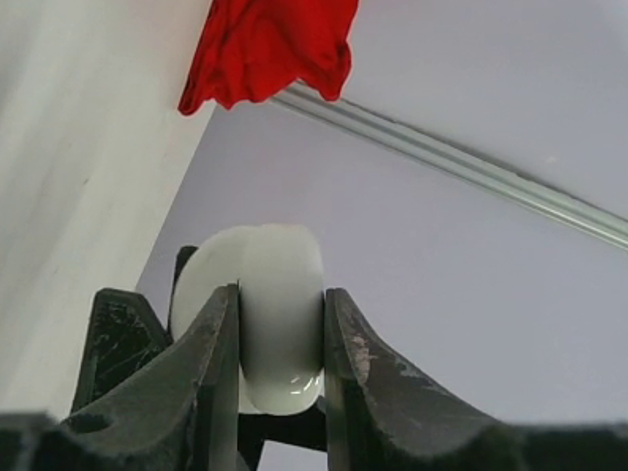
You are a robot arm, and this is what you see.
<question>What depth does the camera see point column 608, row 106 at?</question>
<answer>Approx. 67.9 cm.</answer>
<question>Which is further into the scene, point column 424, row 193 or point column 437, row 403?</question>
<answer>Point column 424, row 193.</answer>
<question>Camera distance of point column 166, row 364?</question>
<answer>Approx. 9.8 cm.</answer>
